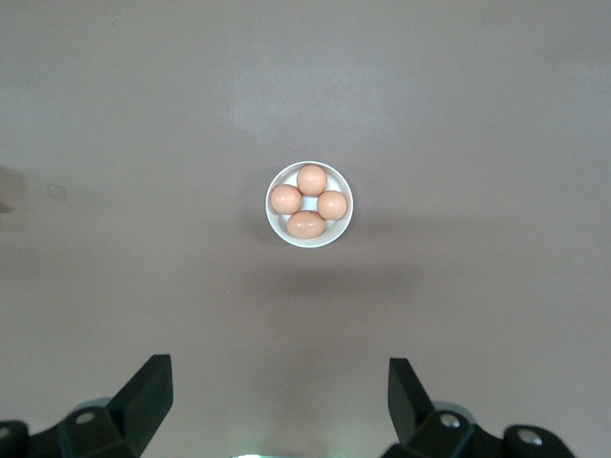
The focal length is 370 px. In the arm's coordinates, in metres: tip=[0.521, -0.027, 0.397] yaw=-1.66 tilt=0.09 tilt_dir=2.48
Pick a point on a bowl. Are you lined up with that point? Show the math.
Bowl: pixel (309, 239)
Spot straight below the gripper: (309, 224)
Offset right in the image ≈ 0.000 m
Offset up in the image ≈ -0.021 m
Image right, in the arm's axes = (cos(yaw), sin(yaw)) = (cos(-1.66), sin(-1.66)) = (-0.089, -0.996)
Image up, in the arm's axes = (-sin(yaw), cos(yaw)) = (0.996, -0.089)
Move = offset right × image right + offset up × image up = 0.000 × (-0.089, -0.996) + (-0.021) × (0.996, -0.089) = (-0.021, 0.002) m
Target = tip + move = (0.521, -0.027) + (-0.021, 0.002) = (0.500, -0.025) m
Distance to move = √((-0.021)² + 0.002²) = 0.021 m
Lined up (within 0.02 m)? 0.021 ≥ 0.02, so no
